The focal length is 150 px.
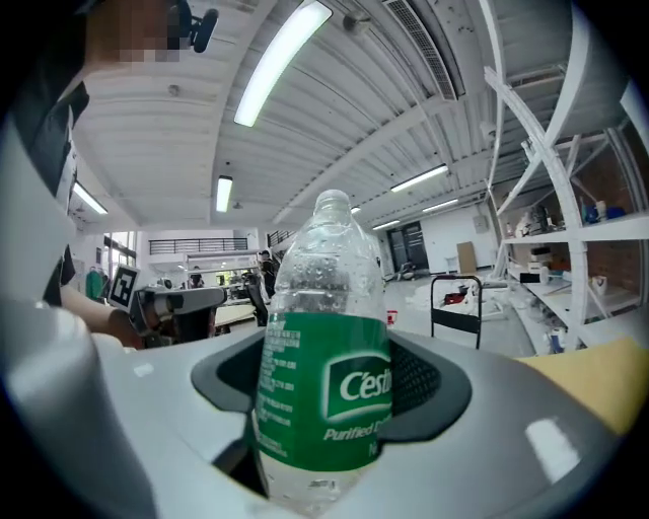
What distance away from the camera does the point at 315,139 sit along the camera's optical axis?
183.1 centimetres

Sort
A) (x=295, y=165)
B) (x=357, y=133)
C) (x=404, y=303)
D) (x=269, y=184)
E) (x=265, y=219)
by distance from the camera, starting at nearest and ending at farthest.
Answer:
(x=357, y=133), (x=295, y=165), (x=269, y=184), (x=404, y=303), (x=265, y=219)

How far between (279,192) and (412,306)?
375.5 centimetres

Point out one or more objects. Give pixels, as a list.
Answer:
- bottle (327, 396)

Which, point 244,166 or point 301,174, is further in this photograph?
point 301,174

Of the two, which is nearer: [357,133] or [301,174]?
[357,133]

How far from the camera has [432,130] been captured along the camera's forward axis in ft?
5.348

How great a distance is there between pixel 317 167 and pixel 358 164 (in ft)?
2.476

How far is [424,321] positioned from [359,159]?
2.826 meters

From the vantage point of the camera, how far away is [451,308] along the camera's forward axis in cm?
194.0

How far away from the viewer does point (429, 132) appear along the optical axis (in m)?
1.721

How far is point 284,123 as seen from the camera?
147.5 centimetres

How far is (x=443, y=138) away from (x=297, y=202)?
319.7cm

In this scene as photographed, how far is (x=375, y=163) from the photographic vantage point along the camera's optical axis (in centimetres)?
256.3

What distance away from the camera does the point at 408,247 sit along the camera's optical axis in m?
5.857

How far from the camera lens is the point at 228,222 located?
3.802 m

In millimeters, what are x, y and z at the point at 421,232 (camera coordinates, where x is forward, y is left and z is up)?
(5521, -3651, 966)

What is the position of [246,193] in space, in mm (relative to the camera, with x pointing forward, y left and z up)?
(2848, 1726, 1338)
